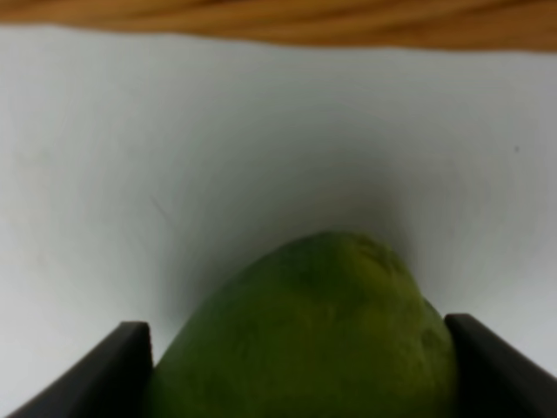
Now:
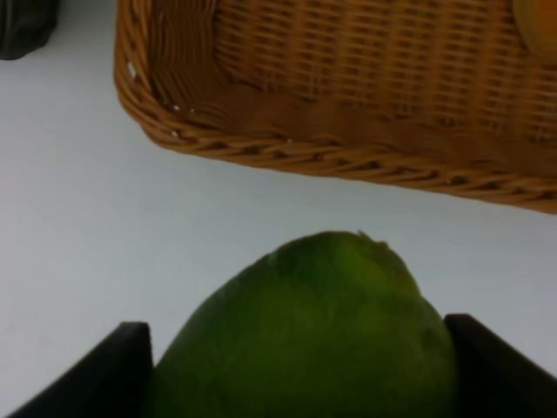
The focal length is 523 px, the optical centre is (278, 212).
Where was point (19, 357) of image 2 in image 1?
out of view
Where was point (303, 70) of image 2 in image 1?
out of view
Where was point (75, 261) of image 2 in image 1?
out of view
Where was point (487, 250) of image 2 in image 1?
out of view
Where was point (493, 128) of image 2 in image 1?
out of view
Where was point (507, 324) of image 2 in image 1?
out of view
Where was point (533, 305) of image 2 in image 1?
out of view
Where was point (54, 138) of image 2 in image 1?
out of view
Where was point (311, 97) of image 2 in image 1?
out of view
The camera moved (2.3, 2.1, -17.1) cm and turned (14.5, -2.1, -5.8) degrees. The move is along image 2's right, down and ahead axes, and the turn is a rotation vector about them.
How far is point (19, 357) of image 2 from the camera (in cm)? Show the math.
Match in image 1: out of view, so can't triangulate
Estimated depth ~ 30.8 cm
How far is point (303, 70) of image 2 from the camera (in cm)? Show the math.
Match in image 1: out of view, so can't triangulate
Estimated depth ~ 29.1 cm
